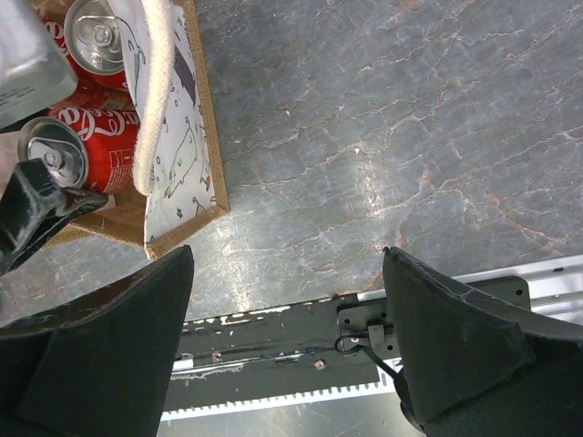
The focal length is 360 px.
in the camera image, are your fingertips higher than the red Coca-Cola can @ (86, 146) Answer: No.
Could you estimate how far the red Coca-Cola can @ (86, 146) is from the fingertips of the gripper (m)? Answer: Roughly 0.169 meters.
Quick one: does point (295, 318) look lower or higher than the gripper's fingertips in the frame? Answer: Lower.
